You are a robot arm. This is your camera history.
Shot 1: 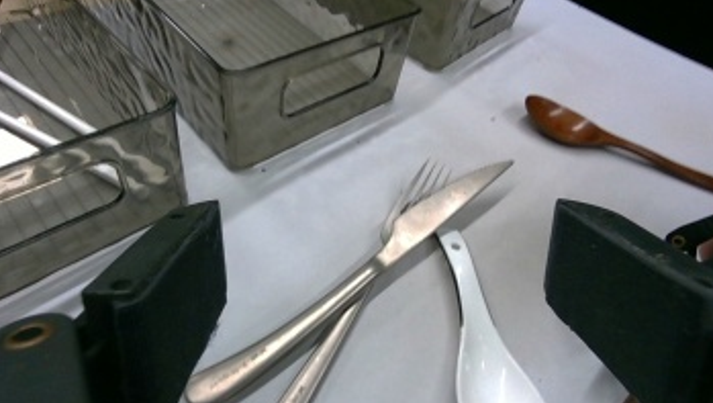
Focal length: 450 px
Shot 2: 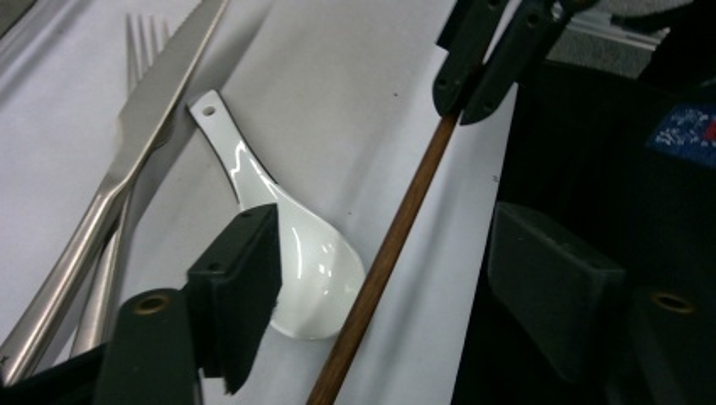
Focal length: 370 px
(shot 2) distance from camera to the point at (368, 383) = 6 in
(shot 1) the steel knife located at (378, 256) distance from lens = 10 in
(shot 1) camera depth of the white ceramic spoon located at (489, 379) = 8 in
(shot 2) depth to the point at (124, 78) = 7 in
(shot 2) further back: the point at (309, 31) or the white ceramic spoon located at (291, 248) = the point at (309, 31)
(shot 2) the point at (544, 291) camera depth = 3 in
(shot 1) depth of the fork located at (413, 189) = 12 in
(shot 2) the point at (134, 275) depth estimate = 6 in
